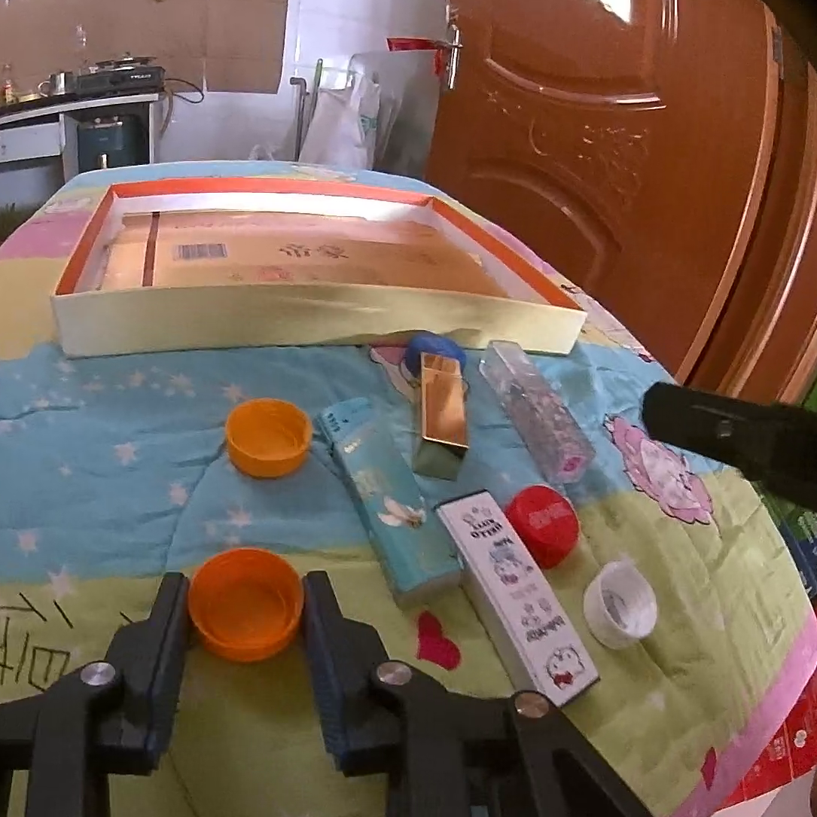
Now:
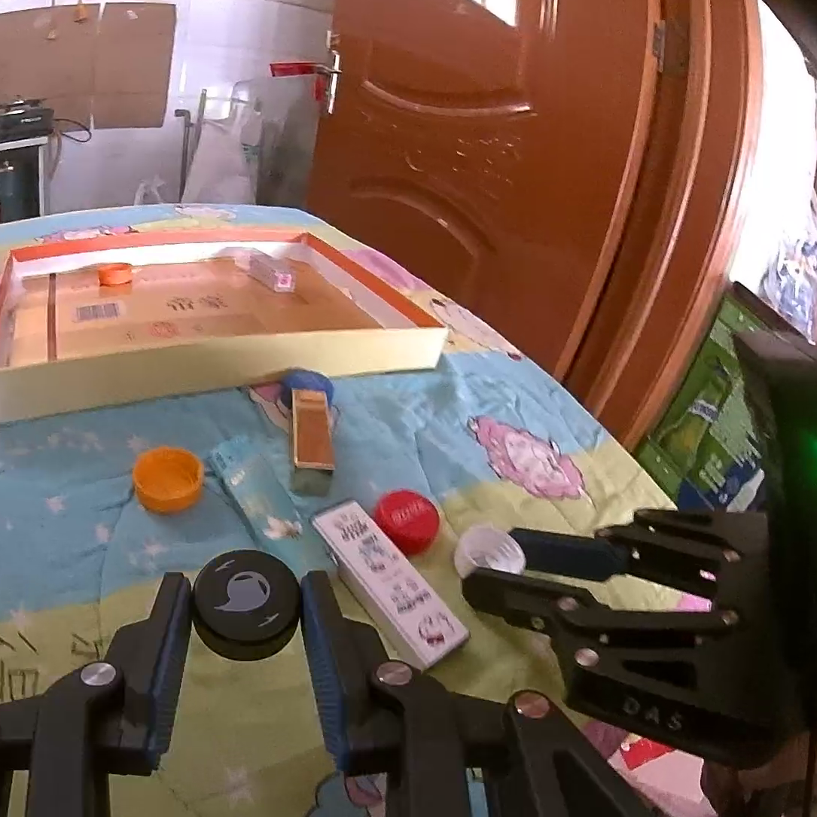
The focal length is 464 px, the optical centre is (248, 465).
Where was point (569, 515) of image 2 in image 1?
[699, 544]
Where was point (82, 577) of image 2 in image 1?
[144, 544]
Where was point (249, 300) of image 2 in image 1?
[371, 254]
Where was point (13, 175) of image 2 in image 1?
[122, 130]
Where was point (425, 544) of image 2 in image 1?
[562, 557]
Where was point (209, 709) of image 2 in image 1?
[277, 735]
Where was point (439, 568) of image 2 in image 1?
[573, 589]
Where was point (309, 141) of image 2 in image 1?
[428, 117]
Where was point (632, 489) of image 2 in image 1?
[753, 525]
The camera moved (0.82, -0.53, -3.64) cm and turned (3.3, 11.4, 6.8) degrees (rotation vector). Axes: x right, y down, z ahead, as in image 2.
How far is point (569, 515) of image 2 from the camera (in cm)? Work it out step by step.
Match in image 1: (699, 544)
Lens distortion: too large to triangulate
Depth by eye ≈ 21.8 cm
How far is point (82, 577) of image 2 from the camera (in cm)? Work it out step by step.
Match in image 1: (144, 544)
Lens distortion: too large to triangulate
Depth by eye ≈ 16.5 cm
